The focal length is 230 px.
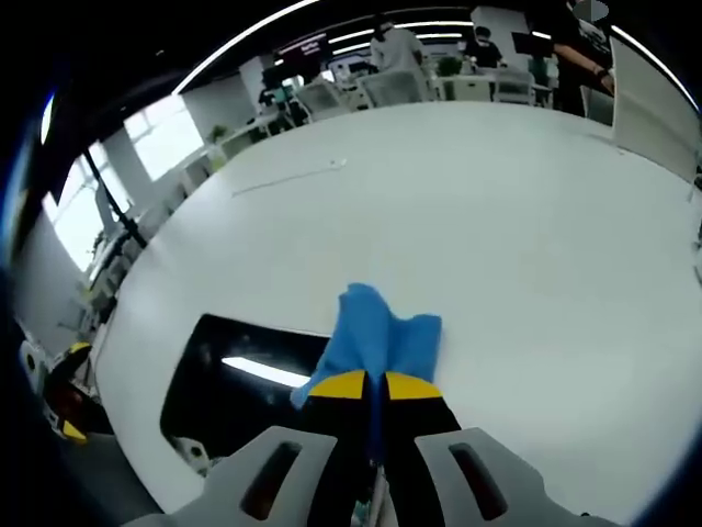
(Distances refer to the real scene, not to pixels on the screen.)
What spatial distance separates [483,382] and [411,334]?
6.3 cm

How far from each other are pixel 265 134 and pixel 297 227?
4.63m

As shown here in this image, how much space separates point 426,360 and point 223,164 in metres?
4.05

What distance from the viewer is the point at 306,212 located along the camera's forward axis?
30.7cm

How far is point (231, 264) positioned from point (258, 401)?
19.9cm

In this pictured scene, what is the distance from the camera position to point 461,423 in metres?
0.11

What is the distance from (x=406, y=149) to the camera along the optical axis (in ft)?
1.25

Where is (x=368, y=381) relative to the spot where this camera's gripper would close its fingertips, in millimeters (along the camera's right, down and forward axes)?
(-9, -1, -26)

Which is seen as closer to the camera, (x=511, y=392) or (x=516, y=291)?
(x=511, y=392)

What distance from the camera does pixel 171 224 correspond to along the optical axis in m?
0.55

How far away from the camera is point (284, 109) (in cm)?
325.4

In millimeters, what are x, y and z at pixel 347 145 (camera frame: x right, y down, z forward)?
(-37, -282, 475)

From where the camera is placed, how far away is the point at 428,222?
0.761 feet

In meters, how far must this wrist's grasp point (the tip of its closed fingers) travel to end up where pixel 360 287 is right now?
0.05

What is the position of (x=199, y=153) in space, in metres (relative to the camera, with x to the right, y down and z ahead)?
(-3.605, -2.538, 3.644)

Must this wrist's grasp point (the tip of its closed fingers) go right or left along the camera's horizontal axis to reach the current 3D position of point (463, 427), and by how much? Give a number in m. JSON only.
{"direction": "right", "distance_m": 0.049}

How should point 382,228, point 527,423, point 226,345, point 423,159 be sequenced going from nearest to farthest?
point 527,423 < point 226,345 < point 382,228 < point 423,159

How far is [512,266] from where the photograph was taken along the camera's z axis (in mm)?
170

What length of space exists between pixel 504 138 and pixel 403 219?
13.18 inches

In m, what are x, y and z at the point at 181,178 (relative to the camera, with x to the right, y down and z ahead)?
(-3.691, -1.835, 3.340)

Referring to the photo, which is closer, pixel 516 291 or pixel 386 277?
pixel 516 291

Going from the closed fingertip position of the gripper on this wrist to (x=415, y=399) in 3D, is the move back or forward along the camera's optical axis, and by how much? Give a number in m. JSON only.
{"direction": "back", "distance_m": 0.046}

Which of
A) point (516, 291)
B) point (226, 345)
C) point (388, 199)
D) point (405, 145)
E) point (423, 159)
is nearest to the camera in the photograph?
point (516, 291)

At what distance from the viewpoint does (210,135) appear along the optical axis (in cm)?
289.9

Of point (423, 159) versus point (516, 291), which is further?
point (423, 159)

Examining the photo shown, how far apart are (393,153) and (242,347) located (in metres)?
0.38

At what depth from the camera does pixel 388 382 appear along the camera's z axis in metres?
0.09
